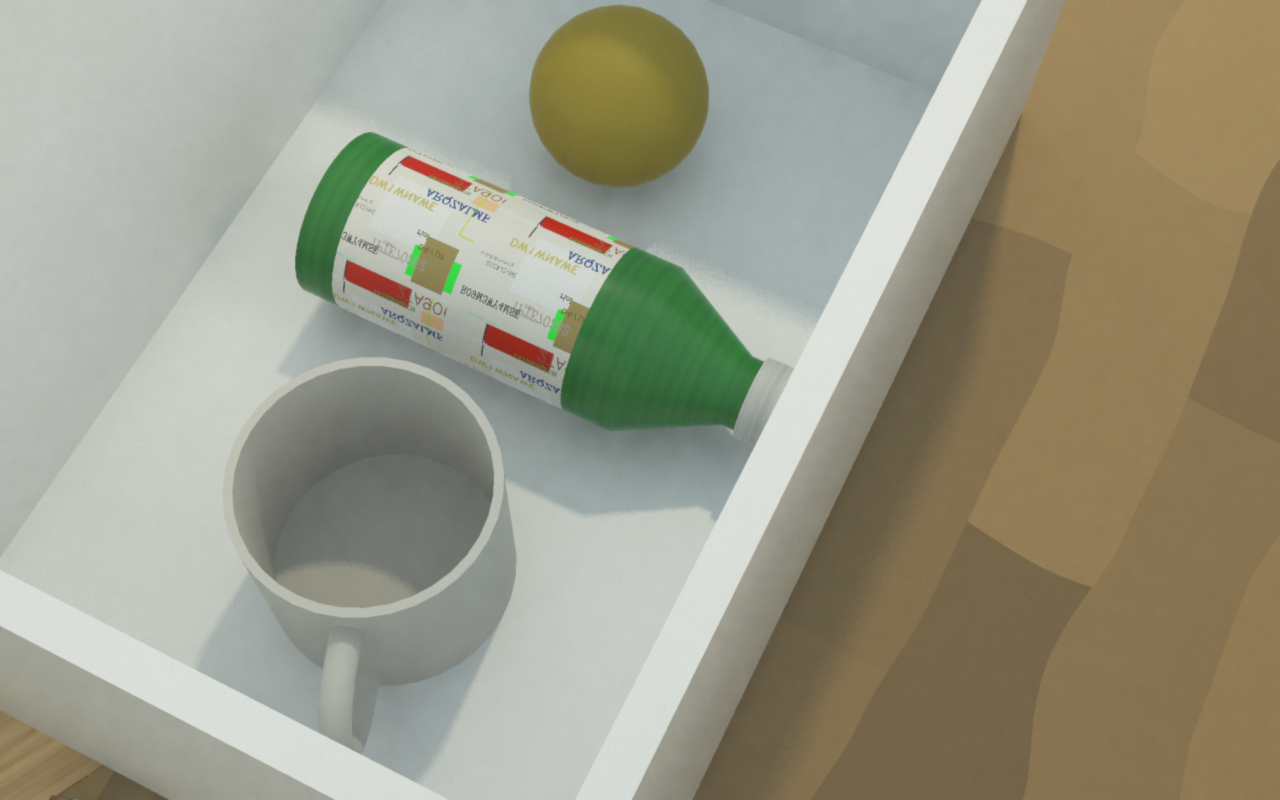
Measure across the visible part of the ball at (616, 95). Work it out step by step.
Physical size ≈ 6.5 cm
Edges: (530, 83), (707, 108)
Size in the image = √((707 - 530)² + (108 - 83)²) = 179 px
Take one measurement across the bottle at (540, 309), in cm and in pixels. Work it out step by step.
Physical size ≈ 6.1 cm
Edges: (507, 384), (580, 222)
Size in the image = √((580 - 507)² + (384 - 222)²) = 178 px
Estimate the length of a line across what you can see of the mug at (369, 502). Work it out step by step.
Physical size ≈ 11.0 cm
Edges: (309, 370), (446, 669)
Size in the image = √((446 - 309)² + (669 - 370)²) = 329 px
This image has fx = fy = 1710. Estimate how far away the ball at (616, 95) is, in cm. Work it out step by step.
Distance = focal length × physical size / size in the image = 1710 × 6.5 / 179 = 62.1 cm
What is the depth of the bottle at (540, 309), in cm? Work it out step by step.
Distance = focal length × physical size / size in the image = 1710 × 6.1 / 178 = 58.6 cm
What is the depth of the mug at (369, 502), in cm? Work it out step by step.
Distance = focal length × physical size / size in the image = 1710 × 11.0 / 329 = 57.2 cm
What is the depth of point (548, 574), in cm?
59.0
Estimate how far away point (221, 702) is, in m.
0.350
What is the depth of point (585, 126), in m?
0.607
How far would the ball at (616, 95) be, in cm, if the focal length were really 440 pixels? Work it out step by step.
Distance = focal length × physical size / size in the image = 440 × 6.5 / 179 = 16.0 cm
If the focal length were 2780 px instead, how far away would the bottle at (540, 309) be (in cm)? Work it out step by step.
Distance = focal length × physical size / size in the image = 2780 × 6.1 / 178 = 95.3 cm
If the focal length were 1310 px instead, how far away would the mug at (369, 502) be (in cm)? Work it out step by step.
Distance = focal length × physical size / size in the image = 1310 × 11.0 / 329 = 43.8 cm
